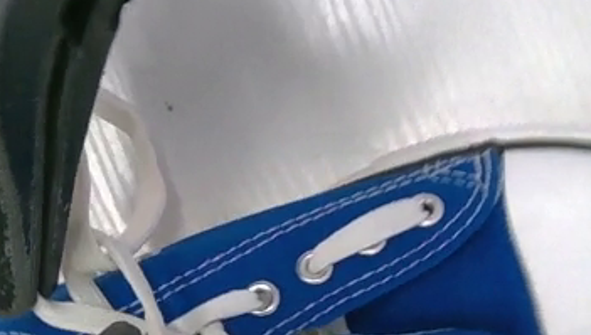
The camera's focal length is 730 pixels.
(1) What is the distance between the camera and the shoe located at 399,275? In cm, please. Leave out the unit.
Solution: 19.2
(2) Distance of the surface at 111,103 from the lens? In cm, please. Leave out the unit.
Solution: 25.2
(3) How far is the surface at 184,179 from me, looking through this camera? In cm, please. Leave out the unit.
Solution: 24.9
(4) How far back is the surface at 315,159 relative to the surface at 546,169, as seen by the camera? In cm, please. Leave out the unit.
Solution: 4.3
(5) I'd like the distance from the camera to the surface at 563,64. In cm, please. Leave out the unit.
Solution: 24.0
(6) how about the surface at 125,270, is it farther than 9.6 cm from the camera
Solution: Yes.
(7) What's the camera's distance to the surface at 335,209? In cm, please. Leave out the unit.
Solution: 20.2
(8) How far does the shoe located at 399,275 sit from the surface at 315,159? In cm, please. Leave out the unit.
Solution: 6.5
